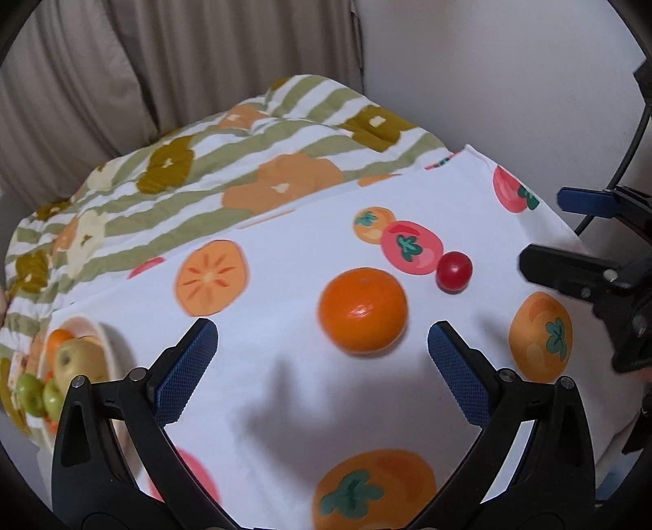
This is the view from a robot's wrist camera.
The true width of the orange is 5.8 centimetres.
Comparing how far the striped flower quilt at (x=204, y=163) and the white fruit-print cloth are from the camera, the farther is the striped flower quilt.
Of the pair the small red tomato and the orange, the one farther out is the small red tomato.
